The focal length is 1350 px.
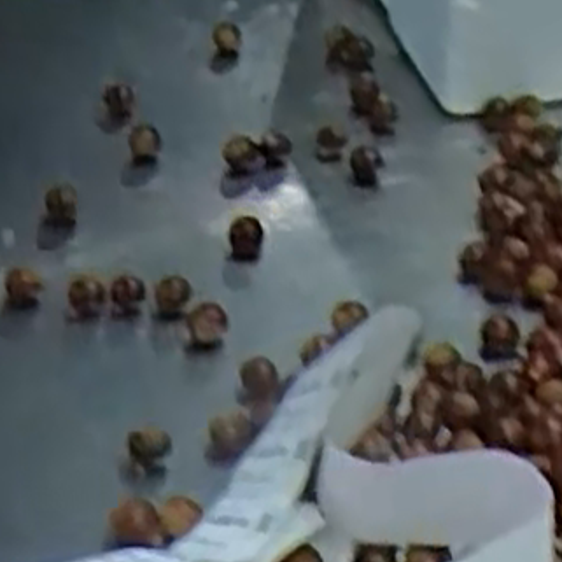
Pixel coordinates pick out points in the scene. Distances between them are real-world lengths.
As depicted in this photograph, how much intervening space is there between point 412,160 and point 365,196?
0.205ft

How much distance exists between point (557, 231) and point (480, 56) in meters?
0.252

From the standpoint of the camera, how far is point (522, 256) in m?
0.842

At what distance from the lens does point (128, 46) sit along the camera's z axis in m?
1.015

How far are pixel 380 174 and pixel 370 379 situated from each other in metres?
0.264

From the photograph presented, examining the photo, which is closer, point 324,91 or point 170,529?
point 170,529

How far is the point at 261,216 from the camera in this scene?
88.9 cm

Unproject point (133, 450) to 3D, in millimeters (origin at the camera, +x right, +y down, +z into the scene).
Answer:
(-78, 90, 721)

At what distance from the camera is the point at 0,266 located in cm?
83.9

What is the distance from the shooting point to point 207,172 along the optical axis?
0.938 metres

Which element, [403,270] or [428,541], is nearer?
[428,541]

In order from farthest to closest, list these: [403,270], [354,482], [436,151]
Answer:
[436,151] → [403,270] → [354,482]

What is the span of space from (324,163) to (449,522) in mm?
377

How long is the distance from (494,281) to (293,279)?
126 mm

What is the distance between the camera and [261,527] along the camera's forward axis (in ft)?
2.094

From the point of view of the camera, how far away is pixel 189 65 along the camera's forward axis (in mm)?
1035

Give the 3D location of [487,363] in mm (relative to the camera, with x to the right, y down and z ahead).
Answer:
(121, 48, 781)

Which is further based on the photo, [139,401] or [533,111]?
[533,111]

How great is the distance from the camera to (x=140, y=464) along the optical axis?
2.377 ft

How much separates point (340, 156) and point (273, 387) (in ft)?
0.853

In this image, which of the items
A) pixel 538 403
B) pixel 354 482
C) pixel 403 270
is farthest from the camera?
pixel 403 270

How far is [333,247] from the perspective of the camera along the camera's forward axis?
0.851 metres

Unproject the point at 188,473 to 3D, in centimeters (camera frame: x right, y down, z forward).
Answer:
(-5.1, 10.6, 74.1)
